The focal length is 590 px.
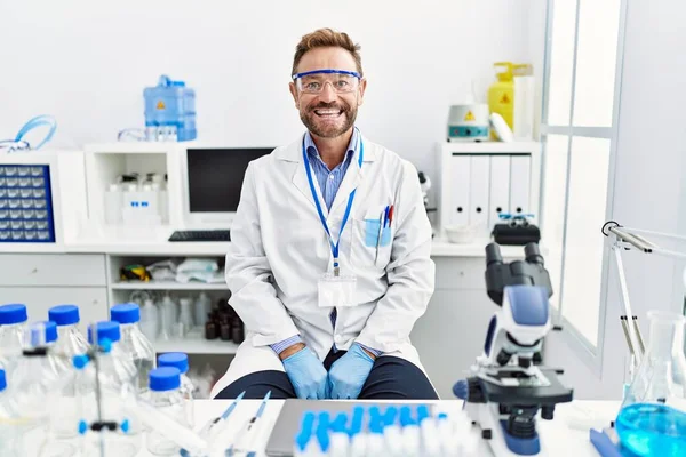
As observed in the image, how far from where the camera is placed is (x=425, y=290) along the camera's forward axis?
1.80 meters

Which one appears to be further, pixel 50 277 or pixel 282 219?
pixel 50 277

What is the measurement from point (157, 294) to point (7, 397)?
79.1 inches

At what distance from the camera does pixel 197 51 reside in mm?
2967

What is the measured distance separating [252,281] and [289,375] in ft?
1.05

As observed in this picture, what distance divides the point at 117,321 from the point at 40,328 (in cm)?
14

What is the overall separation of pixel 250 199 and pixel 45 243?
1.23 m

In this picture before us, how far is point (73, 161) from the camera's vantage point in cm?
263

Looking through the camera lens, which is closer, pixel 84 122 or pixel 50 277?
pixel 50 277

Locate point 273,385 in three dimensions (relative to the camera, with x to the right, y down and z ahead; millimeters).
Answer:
(-177, 402, 1514)

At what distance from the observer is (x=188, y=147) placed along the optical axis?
2768mm

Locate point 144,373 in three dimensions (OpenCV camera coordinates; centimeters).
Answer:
(-36, 26, 108)

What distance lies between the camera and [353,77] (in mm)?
1770

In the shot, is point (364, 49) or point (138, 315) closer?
point (138, 315)

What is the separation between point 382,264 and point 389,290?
85 millimetres

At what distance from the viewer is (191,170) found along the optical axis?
281 centimetres

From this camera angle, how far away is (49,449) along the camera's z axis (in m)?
0.97

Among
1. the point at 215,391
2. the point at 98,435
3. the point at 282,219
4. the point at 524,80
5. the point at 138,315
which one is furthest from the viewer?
the point at 524,80

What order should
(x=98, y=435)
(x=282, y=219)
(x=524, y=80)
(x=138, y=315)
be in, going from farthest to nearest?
(x=524, y=80)
(x=282, y=219)
(x=138, y=315)
(x=98, y=435)

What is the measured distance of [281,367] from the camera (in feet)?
5.35

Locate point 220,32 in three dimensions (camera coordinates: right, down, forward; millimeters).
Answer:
(-613, -978, 2949)

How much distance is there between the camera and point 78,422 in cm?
92

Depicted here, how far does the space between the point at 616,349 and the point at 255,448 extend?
140cm
